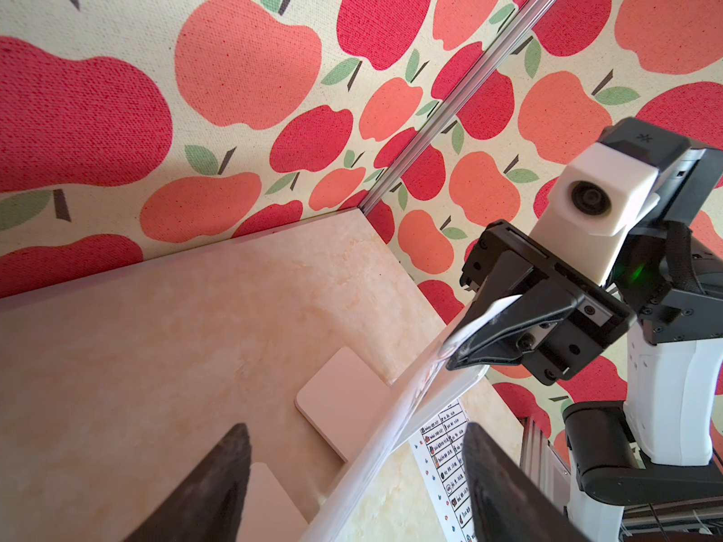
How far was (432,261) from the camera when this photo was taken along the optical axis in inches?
34.70

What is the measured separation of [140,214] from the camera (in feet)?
1.226

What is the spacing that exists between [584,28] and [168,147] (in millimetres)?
768

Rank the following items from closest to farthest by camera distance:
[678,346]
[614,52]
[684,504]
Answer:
[678,346]
[684,504]
[614,52]

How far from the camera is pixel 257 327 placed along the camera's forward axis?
47.3 centimetres

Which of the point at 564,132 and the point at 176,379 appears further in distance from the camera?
the point at 564,132

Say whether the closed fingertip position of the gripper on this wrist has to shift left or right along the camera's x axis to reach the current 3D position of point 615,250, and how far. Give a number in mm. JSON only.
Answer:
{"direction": "right", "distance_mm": 146}

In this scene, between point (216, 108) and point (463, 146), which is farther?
point (463, 146)

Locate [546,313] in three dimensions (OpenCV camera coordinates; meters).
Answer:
(0.102, 0.022, 0.169)

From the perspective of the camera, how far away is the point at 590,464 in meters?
0.351

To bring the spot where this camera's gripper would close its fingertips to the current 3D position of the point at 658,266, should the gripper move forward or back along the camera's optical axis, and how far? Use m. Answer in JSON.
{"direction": "forward", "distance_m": 0.123}

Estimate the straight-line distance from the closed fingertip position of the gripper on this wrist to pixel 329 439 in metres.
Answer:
0.387

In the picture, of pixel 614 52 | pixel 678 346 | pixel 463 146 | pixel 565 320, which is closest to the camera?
pixel 565 320

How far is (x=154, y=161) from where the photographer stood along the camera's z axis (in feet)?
1.085

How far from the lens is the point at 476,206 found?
78.0cm

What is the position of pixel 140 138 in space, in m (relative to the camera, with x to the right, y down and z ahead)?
(-0.222, -0.124, 0.299)

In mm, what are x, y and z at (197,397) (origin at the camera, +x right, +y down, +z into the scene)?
(-201, 145, 372)

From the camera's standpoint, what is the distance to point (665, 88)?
556 millimetres

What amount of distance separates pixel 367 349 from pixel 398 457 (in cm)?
17.7

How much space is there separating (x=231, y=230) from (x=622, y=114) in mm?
778

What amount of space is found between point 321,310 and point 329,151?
0.283 metres

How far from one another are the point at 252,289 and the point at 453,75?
0.603m

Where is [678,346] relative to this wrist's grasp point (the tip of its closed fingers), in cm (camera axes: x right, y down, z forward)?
(23.8, 0.4, 13.5)

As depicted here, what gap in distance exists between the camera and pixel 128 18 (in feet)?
0.731

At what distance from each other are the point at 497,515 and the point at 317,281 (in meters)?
0.546

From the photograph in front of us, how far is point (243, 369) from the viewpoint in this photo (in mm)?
426

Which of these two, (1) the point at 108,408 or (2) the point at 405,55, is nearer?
(1) the point at 108,408
